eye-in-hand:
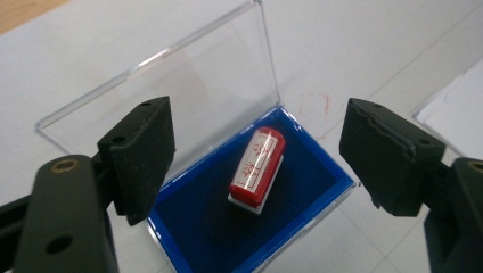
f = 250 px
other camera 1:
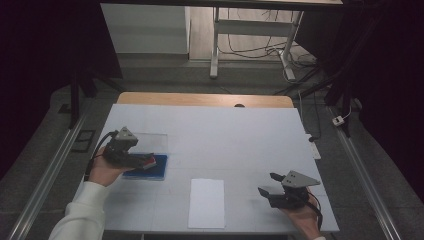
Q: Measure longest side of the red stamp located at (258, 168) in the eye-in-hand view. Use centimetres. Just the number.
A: 5.5
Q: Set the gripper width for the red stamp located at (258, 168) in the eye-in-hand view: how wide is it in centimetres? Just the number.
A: 2.3
